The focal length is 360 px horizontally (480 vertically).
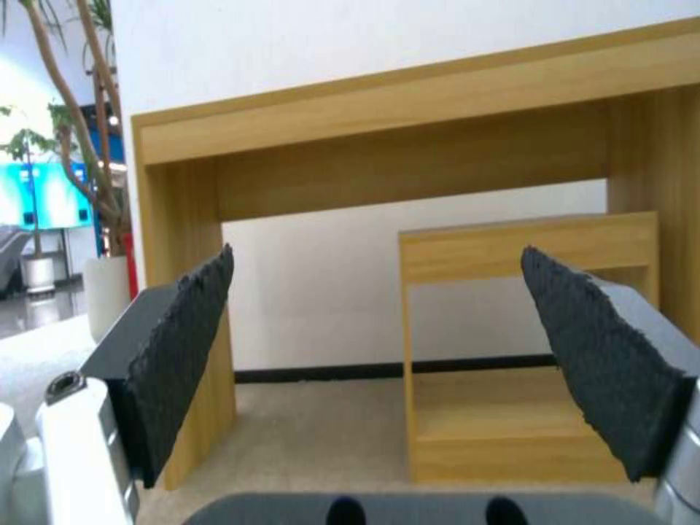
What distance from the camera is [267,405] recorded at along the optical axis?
1.38 metres

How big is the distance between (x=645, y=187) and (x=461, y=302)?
0.67 meters

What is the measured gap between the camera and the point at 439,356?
144.9cm

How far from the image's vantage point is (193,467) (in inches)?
41.25

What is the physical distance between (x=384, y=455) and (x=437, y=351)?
52.5cm

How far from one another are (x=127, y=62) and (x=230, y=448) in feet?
4.49

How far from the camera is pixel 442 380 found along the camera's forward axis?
1162 mm

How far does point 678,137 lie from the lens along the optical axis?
0.80 metres

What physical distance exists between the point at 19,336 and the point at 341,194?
3431 mm

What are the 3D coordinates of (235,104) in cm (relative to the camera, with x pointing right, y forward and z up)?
(-28.9, 87.2, 29.8)

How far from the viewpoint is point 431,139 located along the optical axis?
1108mm

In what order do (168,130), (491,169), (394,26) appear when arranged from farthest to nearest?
(394,26), (491,169), (168,130)

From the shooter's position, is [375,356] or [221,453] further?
[375,356]

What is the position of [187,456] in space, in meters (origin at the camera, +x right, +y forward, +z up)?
(-0.480, 1.022, -0.417)

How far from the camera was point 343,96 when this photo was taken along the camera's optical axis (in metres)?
0.84

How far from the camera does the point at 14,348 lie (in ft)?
8.72

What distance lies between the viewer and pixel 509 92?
789 mm

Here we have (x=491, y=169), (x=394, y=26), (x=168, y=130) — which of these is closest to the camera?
(x=168, y=130)

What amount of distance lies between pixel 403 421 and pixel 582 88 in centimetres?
85.8

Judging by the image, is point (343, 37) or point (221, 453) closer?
point (221, 453)

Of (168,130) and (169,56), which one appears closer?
(168,130)

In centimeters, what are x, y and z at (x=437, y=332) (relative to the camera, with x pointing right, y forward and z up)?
(35.2, 144.7, -20.7)

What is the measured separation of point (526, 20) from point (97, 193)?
7.268 ft
